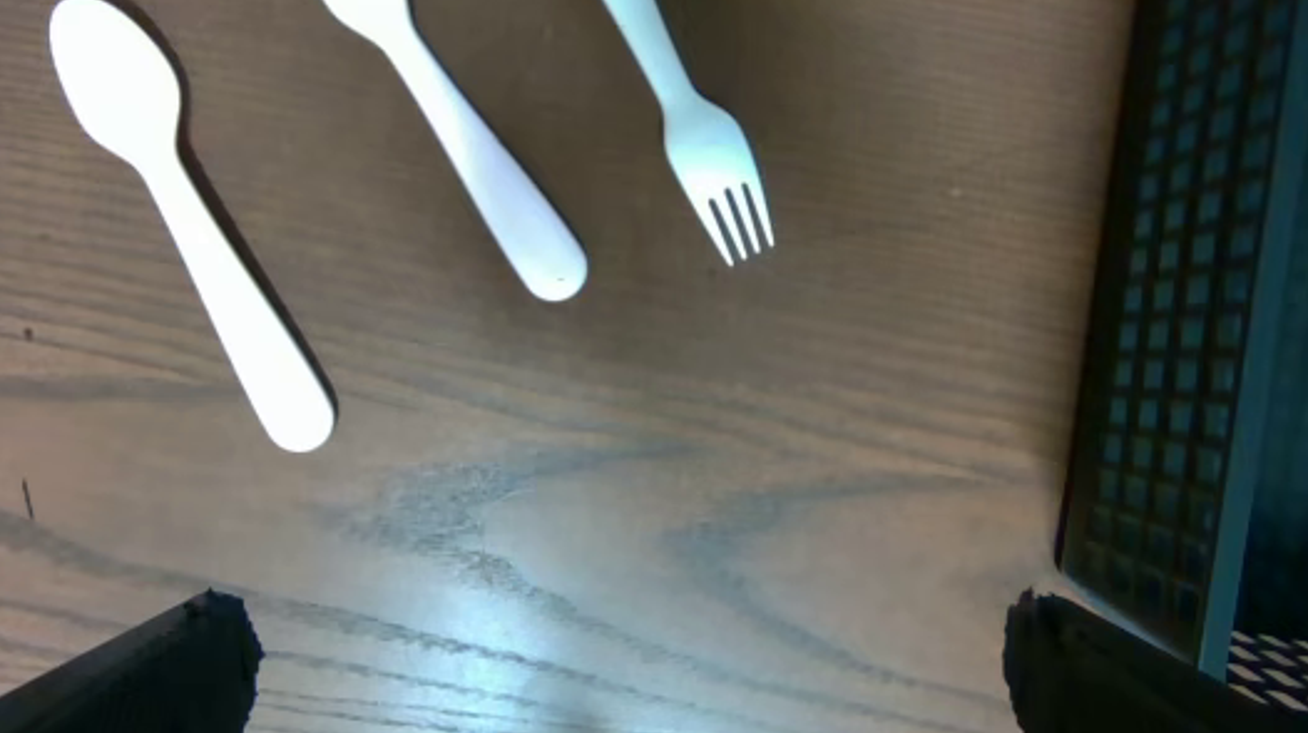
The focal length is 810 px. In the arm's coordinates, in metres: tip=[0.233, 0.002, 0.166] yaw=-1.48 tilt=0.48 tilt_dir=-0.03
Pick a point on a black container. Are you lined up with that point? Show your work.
Black container: at (1214, 279)
Where the gripper would land: (586, 467)
Error right in the picture ≈ 0.169 m
Error up in the picture ≈ 0.059 m
Picture right, in the arm's axes = (cos(yaw), sin(yaw)) = (cos(-1.48), sin(-1.48)) = (0.091, -0.996)
Picture up, in the arm's axes = (-sin(yaw), cos(yaw)) = (0.996, 0.091)
Move = error right × picture right + error up × picture up = 0.169 × (0.091, -0.996) + 0.059 × (0.996, 0.091) = (0.074, -0.163) m
Target = tip + move = (0.233, 0.002) + (0.074, -0.163) = (0.307, -0.161) m
Length of the move = √(0.074² + (-0.163)²) = 0.179 m
Lined up (within 0.02 m)? 0.179 ≥ 0.02, so no
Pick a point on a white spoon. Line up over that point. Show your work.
White spoon: at (197, 232)
Where the gripper would land: (586, 467)
Error right in the picture ≈ -0.129 m
Error up in the picture ≈ 0.076 m
Picture right, in the arm's axes = (cos(yaw), sin(yaw)) = (cos(-1.48), sin(-1.48)) = (0.091, -0.996)
Picture up, in the arm's axes = (-sin(yaw), cos(yaw)) = (0.996, 0.091)
Move = error right × picture right + error up × picture up = -0.129 × (0.091, -0.996) + 0.076 × (0.996, 0.091) = (0.064, 0.135) m
Target = tip + move = (0.233, 0.002) + (0.064, 0.135) = (0.297, 0.137) m
Length of the move = √(0.064² + 0.135²) = 0.149 m
Lined up already (within 0.02 m)? 0.149 ≥ 0.02, so no
